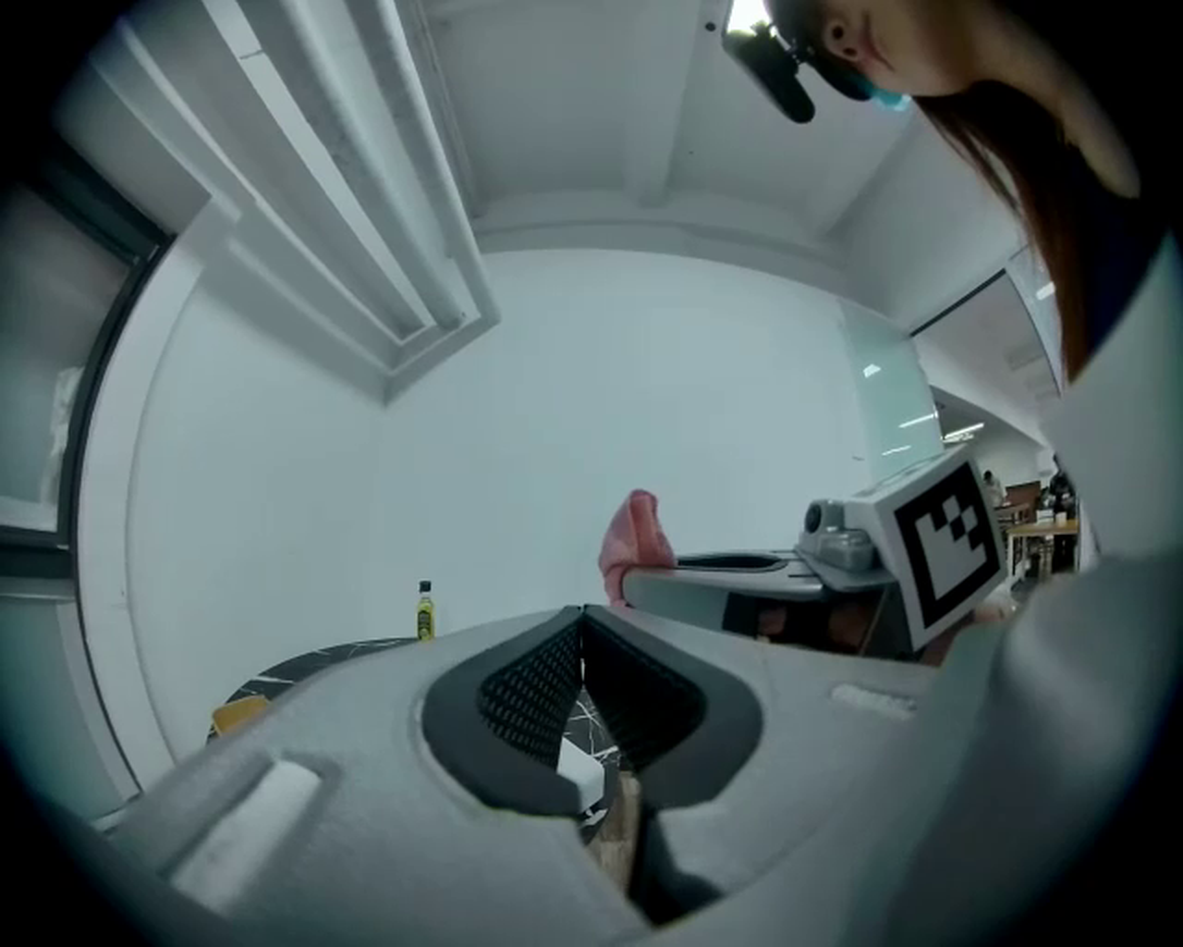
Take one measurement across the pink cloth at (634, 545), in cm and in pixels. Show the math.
Physical size ≈ 4.2 cm
Opposite edges: (600, 557), (665, 536)
Apparent size = √((665 - 600)² + (557 - 536)²) = 68 px
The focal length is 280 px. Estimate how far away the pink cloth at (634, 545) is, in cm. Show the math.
Depth = focal length · physical size / apparent size = 280 · 4.2 / 68 = 17.3 cm
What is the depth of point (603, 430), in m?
1.116
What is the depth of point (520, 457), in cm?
110.1
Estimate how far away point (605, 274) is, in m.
1.278
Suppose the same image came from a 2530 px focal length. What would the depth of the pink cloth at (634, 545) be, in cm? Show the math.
Depth = focal length · physical size / apparent size = 2530 · 4.2 / 68 = 156.3 cm
